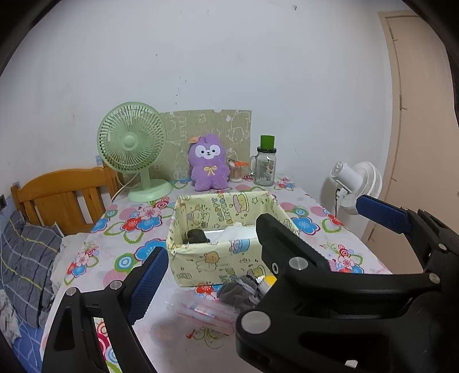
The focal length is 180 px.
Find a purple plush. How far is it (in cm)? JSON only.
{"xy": [208, 154], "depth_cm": 60.2}
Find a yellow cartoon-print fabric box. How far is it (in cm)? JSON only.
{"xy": [196, 264], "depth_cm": 23.5}
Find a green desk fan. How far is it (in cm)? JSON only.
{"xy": [131, 134], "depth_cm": 39.9}
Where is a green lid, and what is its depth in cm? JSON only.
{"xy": [266, 140], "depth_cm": 58.7}
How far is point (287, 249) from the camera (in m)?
0.07
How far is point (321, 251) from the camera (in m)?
0.33
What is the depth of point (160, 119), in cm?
43.1
